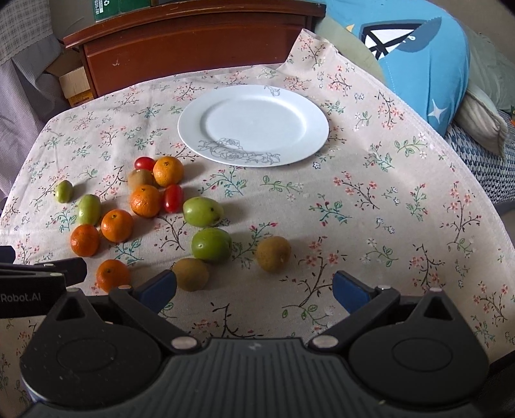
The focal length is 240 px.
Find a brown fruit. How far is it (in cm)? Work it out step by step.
Location: (191, 274)
Edge pixels: (185, 258), (197, 290)
Size in pixels = √((197 - 185)² + (290 - 258)²) = 34 px
Real size ≈ 2.6 cm
Distance from the camera = focal length × real size / size in pixels = 240 × 2.6 / 34 = 18.4 cm
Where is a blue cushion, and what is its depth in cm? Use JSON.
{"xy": [424, 54], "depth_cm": 16.5}
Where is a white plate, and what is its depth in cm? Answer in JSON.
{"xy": [254, 125], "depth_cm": 31.0}
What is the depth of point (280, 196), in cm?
24.3
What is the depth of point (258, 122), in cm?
31.5
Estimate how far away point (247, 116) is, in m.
0.322
